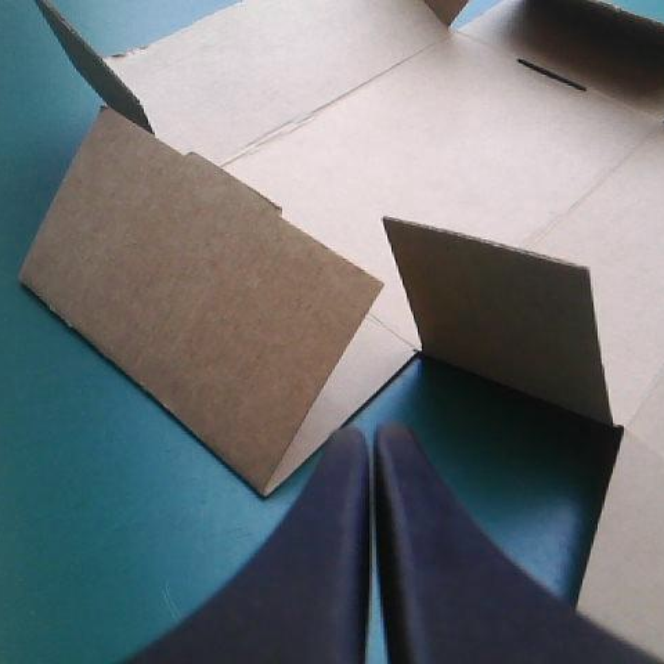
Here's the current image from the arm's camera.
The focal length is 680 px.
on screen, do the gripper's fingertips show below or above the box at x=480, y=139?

below

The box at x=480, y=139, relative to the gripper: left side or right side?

right

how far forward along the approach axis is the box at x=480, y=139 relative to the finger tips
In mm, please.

373mm

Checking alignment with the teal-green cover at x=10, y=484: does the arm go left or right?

left

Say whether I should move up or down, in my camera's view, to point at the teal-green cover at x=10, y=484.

down

